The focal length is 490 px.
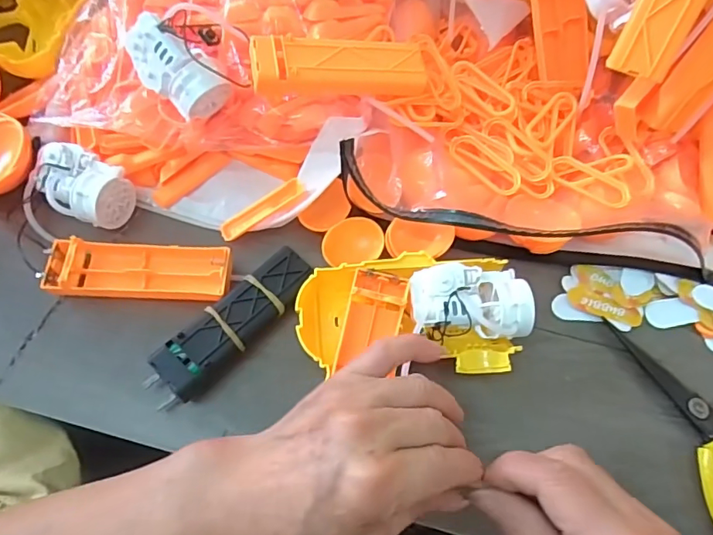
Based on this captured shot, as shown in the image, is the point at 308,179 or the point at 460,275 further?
the point at 308,179

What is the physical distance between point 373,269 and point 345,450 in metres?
0.13

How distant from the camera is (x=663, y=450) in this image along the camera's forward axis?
0.30m

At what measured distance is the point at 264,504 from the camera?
199 millimetres

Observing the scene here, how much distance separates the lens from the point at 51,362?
300mm

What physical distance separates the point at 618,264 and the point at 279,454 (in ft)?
0.87

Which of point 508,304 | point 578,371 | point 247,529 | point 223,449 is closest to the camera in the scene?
point 247,529

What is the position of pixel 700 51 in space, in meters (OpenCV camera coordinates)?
(0.203, -0.128, 0.290)

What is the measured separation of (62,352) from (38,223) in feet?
0.29

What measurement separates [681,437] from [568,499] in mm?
153

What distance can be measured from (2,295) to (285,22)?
252 mm

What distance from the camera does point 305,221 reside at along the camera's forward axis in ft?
1.10

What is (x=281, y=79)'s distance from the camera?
0.956 feet

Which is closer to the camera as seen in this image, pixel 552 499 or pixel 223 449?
pixel 552 499

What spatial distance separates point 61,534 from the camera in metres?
0.21

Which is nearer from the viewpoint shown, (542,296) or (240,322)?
(240,322)

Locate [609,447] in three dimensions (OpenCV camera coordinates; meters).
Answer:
(0.156, 0.111, 0.302)

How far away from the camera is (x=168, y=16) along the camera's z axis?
322mm

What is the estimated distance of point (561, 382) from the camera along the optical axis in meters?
0.31

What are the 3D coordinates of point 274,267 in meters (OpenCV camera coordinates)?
(-0.052, 0.000, 0.313)

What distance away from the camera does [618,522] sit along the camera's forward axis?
0.613 feet

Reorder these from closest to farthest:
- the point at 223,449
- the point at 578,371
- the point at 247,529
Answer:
the point at 247,529, the point at 223,449, the point at 578,371

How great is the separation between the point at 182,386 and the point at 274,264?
0.300ft
